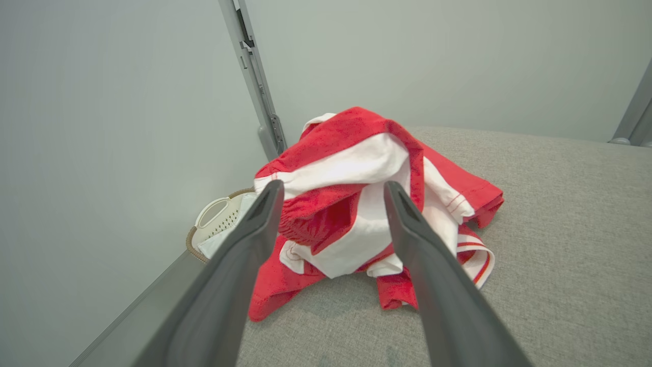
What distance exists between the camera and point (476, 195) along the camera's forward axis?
204mm

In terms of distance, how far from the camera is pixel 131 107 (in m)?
0.491

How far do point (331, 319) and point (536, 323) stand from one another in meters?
0.149

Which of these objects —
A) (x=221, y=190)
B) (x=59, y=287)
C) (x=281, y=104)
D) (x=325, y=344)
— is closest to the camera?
(x=325, y=344)

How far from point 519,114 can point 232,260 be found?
733 millimetres

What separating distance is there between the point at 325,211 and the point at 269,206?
2.70 inches

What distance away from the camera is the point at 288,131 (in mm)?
968

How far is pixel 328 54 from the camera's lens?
0.717 metres

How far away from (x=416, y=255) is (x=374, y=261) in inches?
5.02

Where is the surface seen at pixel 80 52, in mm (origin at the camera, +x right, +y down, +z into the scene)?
(-429, -213, 402)

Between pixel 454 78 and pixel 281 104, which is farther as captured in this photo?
pixel 281 104

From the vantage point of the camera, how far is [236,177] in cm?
79.0

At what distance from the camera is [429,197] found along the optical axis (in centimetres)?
19.6

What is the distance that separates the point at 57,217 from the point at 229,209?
1.172ft

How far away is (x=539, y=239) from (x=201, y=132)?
0.707 metres

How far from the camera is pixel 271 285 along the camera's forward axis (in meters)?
0.201

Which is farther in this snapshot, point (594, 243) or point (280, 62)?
point (280, 62)

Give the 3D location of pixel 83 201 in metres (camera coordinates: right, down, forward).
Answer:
(-0.453, 0.049, 0.438)

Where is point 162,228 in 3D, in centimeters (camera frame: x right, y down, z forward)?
(-39.8, 13.0, 58.6)

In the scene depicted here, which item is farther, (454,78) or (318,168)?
(454,78)

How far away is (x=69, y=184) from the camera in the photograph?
1.366 feet

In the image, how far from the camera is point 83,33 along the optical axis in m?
0.399

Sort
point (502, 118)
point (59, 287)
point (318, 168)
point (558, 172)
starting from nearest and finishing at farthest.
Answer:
point (318, 168) < point (558, 172) < point (59, 287) < point (502, 118)
